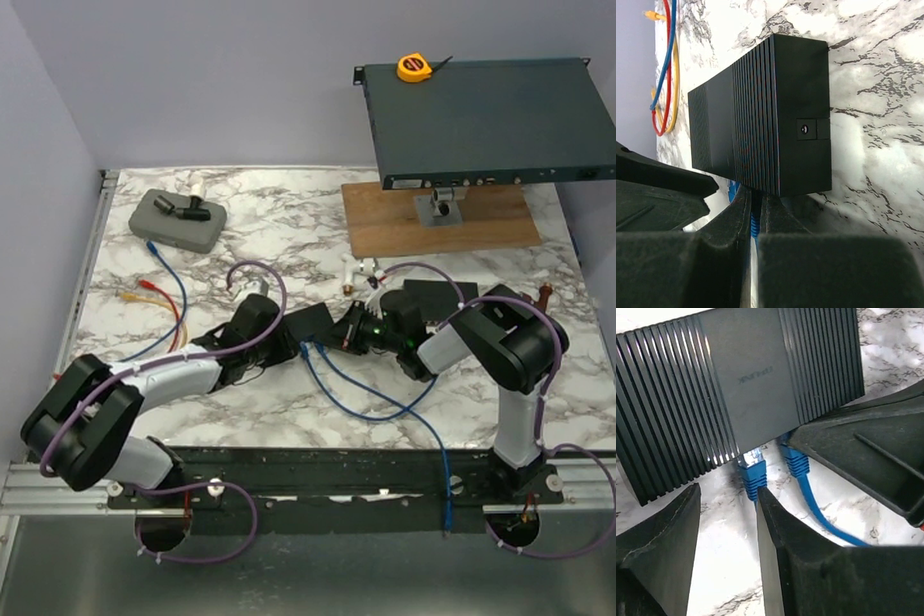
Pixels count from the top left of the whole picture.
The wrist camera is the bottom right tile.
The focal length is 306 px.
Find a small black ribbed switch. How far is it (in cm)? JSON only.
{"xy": [723, 381], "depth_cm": 13.1}
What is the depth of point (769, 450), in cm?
18.6
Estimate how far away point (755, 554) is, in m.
0.200
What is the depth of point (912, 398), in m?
0.169
